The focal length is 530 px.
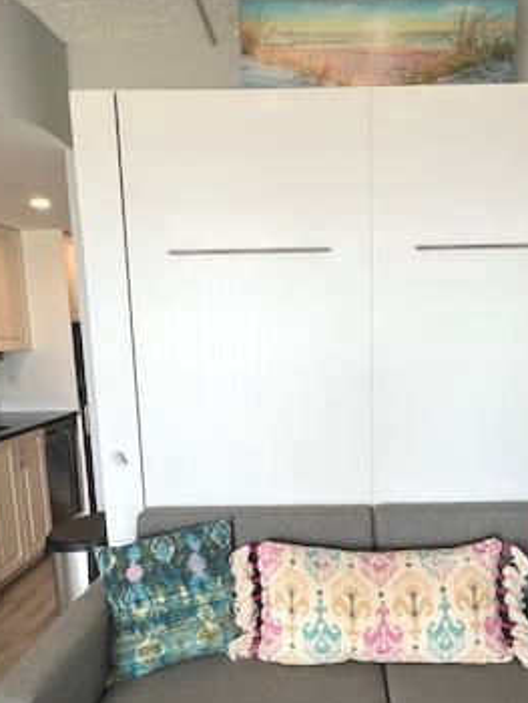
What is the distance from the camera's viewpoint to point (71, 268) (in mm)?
4514

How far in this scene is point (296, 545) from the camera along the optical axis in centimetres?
172

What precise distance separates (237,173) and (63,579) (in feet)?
5.78

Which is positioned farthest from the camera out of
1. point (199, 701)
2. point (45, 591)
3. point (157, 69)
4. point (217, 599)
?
point (45, 591)

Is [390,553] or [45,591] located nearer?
[390,553]

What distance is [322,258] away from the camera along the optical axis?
1.86m

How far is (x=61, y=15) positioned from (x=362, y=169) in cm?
133

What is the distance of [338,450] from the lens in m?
1.88

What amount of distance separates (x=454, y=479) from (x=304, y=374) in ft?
2.19

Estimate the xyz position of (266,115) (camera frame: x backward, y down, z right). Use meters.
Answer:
(-1.87, -0.77, 0.02)

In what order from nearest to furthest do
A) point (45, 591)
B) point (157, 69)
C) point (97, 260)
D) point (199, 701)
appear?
1. point (199, 701)
2. point (97, 260)
3. point (157, 69)
4. point (45, 591)

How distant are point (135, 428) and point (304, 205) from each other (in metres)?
0.98

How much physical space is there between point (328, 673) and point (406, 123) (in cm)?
177

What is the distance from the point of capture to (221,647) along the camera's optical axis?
1.60 metres

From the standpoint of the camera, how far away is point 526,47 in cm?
221

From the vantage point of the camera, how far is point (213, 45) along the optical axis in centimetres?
234

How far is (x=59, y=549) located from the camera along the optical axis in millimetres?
2243

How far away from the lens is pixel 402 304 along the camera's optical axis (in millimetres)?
1836

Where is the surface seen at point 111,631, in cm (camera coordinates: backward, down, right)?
(-162, 87, -46)

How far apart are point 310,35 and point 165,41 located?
2.17 feet

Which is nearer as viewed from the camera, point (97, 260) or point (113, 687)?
point (113, 687)

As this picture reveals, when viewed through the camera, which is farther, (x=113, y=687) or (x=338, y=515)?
(x=338, y=515)

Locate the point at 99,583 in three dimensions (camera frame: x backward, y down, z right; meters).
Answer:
(-1.71, 0.75, -0.52)
